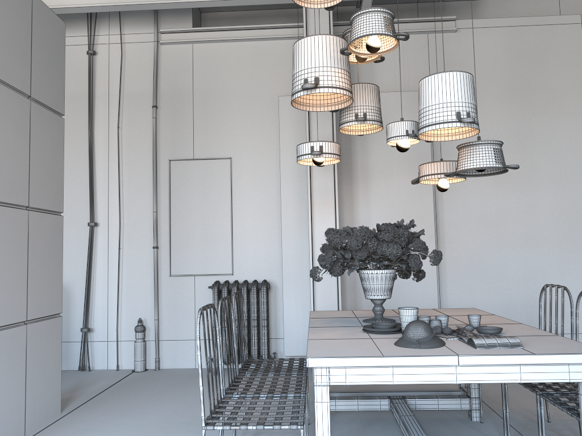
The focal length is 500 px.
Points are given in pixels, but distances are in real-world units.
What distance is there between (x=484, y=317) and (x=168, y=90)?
430 centimetres

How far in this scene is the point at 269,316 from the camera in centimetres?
560

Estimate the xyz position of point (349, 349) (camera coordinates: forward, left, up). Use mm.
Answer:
(2239, -259, -584)

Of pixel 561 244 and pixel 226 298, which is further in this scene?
pixel 561 244

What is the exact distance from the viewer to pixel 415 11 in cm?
626

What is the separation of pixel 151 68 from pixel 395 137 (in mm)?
3834

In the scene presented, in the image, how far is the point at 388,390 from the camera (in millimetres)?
4122

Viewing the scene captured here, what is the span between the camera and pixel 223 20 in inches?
250

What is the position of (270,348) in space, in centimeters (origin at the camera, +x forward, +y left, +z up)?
(557, 22, -144)

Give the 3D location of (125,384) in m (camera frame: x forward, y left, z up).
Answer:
(4.94, 1.62, -1.63)

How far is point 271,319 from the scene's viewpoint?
18.4ft

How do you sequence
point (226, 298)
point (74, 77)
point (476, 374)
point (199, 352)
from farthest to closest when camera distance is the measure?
point (74, 77), point (226, 298), point (199, 352), point (476, 374)

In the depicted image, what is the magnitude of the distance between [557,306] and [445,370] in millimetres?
1695

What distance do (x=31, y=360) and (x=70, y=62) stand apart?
12.3ft

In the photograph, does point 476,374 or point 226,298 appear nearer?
point 476,374

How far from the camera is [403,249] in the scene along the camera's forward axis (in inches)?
121

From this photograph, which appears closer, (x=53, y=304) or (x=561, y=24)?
(x=53, y=304)

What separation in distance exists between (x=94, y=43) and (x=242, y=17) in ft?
5.99

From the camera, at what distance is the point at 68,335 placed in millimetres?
5686

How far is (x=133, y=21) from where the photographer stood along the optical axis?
594 cm

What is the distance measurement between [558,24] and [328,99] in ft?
12.4

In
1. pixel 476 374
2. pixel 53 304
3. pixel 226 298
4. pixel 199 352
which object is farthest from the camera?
pixel 53 304

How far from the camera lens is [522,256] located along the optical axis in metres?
5.52
